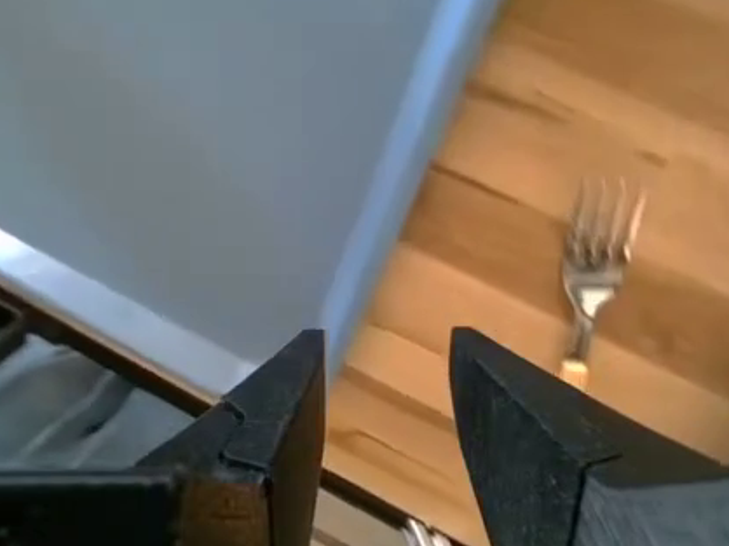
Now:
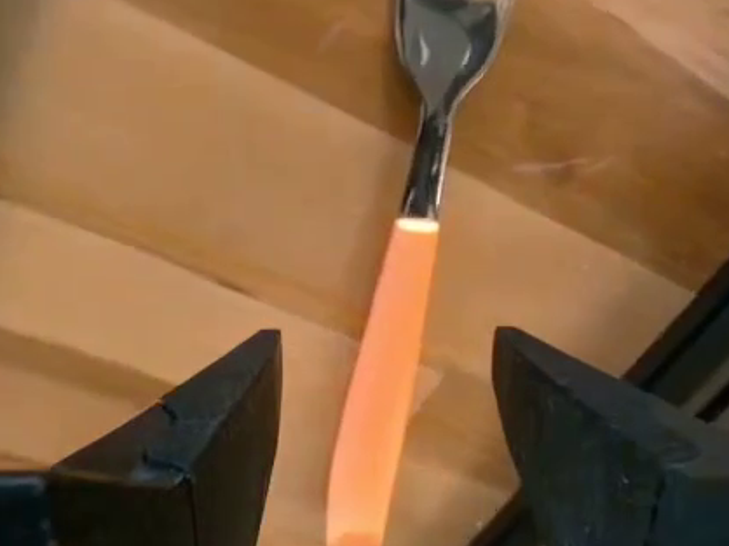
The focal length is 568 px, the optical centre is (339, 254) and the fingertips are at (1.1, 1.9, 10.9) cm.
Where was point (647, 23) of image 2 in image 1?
[713, 281]
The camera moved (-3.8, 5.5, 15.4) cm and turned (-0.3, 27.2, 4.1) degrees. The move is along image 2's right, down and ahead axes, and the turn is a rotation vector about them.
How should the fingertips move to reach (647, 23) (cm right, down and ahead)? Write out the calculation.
Match in image 1: (713, 281)
Lens distortion: small
Without the rotation = (713, 281) rotated by (0.3, -27.2, -4.1) degrees = (401, 260)
Disparity in x = 401 − 647 = -246 px
Pixels from centre = 401 − 339 = 62 px
Depth = (focal length × move right − pixels from centre × move ahead) ÷ disparity = (568 × (-3.8) − 62 × 15.4) ÷ (-246) = (-2158.4 − 954.8) ÷ (-246) = -3113.2 ÷ (-246) = 12.7 cm
Right of the camera = (x − centre x) × depth ÷ focal length = (647 − 339) × 12.7 ÷ 568 = 6.9 cm
Down from the camera = (y − centre y) × depth ÷ focal length = (23 − 254) × 12.7 ÷ 568 = -5.2 cm
Offset = (right, down, depth) − fingertips = (6.9, -5.2, 12.7) − (1.1, 1.9, 10.9) = (5.8, -7.1, 1.8) cm
Between the fingers? no
